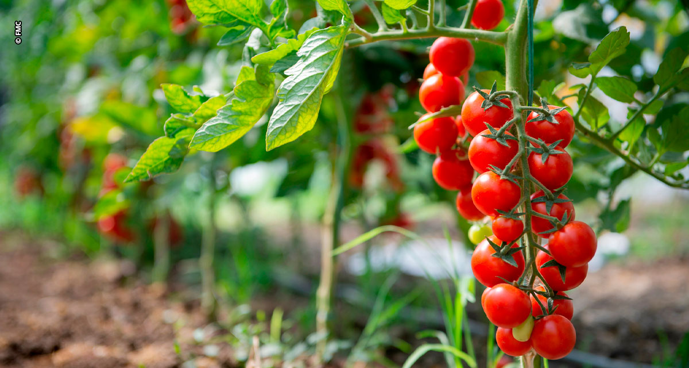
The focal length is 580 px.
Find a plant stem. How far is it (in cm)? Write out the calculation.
Pixel: (333, 221)
Endpoints: (320, 357), (343, 82)
Size in pixels = sqrt((343 - 320)^2 + (357 - 82)^2) = 276 px
True size: about 29.8 cm
Distance = focal length * true size / size in pixels = 580 * 29.8 / 276 = 62.6 cm
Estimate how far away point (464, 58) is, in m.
0.38
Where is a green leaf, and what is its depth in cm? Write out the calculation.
Pixel: (306, 86)
Endpoints: (268, 150), (337, 26)
Size in pixels = sqrt((337 - 268)^2 + (150 - 26)^2) = 142 px
True size: about 8.0 cm
Distance = focal length * true size / size in pixels = 580 * 8.0 / 142 = 32.7 cm
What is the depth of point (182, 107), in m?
0.39
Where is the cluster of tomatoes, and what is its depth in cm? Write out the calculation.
Pixel: (502, 203)
Endpoints: (444, 37), (562, 355)
Size in pixels = sqrt((562 - 444)^2 + (355 - 37)^2) = 339 px
True size: about 18.7 cm
Distance = focal length * true size / size in pixels = 580 * 18.7 / 339 = 32.0 cm
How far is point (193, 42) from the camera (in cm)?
90.6
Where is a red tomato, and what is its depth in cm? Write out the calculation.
Pixel: (483, 116)
Endpoints: (461, 115), (512, 112)
Size in pixels = sqrt((512 - 461)^2 + (115 - 112)^2) = 51 px
True size: about 2.9 cm
Distance = focal length * true size / size in pixels = 580 * 2.9 / 51 = 33.0 cm
